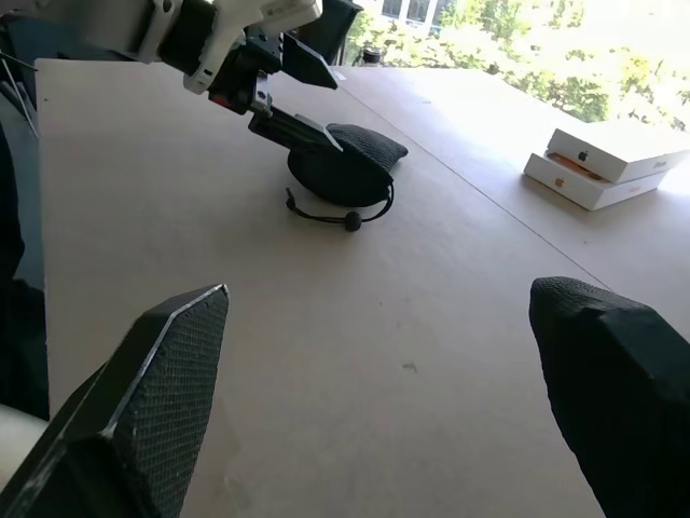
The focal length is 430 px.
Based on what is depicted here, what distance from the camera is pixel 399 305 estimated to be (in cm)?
29.2

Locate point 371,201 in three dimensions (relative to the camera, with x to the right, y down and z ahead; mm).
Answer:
(29, -52, 388)

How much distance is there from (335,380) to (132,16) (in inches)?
9.52

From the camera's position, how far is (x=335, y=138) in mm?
368

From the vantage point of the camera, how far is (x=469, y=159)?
1.737 ft

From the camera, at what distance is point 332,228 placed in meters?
0.348

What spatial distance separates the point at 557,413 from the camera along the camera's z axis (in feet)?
0.268

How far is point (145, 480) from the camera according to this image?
0.199 feet

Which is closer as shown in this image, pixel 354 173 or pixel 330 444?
pixel 330 444

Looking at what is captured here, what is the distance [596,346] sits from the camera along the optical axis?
72mm

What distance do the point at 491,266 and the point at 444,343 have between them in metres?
0.111

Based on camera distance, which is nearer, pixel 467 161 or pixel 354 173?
pixel 354 173

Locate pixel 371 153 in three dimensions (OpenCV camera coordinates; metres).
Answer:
(0.032, -0.104, 0.424)

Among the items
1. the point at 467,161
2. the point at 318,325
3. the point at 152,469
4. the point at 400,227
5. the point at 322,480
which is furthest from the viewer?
the point at 467,161

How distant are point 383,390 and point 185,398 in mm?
175

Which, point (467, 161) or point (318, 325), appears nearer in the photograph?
point (318, 325)

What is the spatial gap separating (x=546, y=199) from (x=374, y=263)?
0.872 feet

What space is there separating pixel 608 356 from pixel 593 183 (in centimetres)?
45.4

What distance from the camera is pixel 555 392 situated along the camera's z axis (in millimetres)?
81

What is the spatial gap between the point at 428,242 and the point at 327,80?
0.177 metres

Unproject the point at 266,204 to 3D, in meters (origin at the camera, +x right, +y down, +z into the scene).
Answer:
(-0.059, -0.045, 0.351)

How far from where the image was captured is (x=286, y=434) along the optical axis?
20.7cm

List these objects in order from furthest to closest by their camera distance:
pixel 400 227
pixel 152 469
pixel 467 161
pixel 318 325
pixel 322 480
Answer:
pixel 467 161 → pixel 400 227 → pixel 318 325 → pixel 322 480 → pixel 152 469
